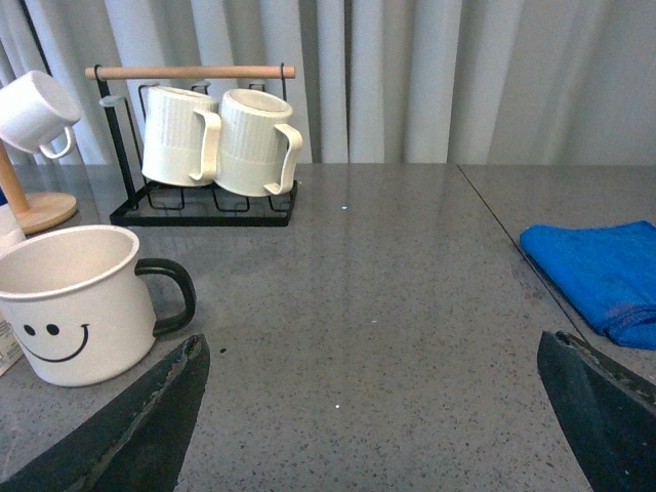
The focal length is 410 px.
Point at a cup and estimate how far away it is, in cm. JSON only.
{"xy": [71, 301], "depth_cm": 24.8}
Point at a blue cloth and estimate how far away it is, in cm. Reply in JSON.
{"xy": [600, 271], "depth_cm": 37.6}
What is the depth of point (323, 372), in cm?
29.9
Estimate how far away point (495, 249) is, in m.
0.46
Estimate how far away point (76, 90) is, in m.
0.67
